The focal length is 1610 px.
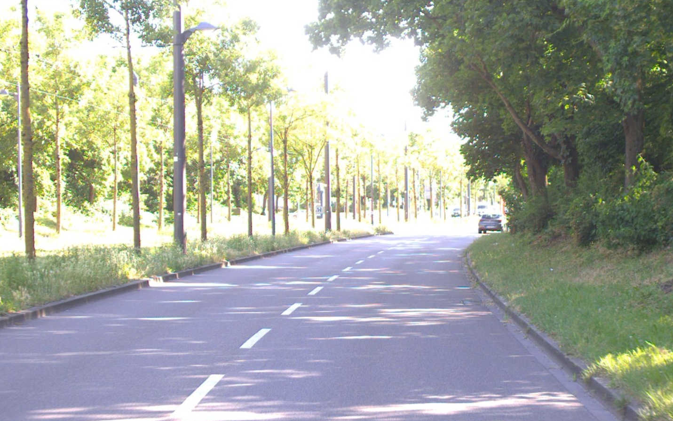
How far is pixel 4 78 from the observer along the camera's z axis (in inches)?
2237

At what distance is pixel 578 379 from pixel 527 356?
239 centimetres

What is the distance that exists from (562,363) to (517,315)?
7.42 meters

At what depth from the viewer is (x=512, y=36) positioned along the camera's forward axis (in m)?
29.6

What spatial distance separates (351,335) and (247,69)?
29974 mm

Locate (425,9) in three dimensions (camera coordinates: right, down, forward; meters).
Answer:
(1.97, -4.40, 35.46)

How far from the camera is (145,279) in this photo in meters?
31.0

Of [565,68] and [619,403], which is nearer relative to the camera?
[619,403]

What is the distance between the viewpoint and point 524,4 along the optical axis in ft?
97.8

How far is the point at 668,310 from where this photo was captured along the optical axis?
17.8m

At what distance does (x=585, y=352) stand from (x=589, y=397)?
7.44ft

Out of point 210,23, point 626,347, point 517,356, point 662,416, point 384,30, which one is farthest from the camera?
point 210,23

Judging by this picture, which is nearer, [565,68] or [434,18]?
[565,68]

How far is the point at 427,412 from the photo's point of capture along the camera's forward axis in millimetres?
12333

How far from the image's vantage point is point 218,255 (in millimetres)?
42831

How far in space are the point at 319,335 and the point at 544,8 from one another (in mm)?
9961

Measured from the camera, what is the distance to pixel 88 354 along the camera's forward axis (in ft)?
55.8

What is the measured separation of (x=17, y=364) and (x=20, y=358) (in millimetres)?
802

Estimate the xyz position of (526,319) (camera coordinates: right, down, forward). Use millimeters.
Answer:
(2658, 1511, 22517)

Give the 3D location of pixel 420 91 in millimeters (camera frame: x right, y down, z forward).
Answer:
(3423, -4792, 65465)

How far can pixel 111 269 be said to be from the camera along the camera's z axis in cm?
2896

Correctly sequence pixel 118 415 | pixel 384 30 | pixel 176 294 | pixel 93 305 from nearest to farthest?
pixel 118 415 < pixel 93 305 < pixel 176 294 < pixel 384 30

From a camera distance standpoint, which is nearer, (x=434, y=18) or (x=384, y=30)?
(x=434, y=18)
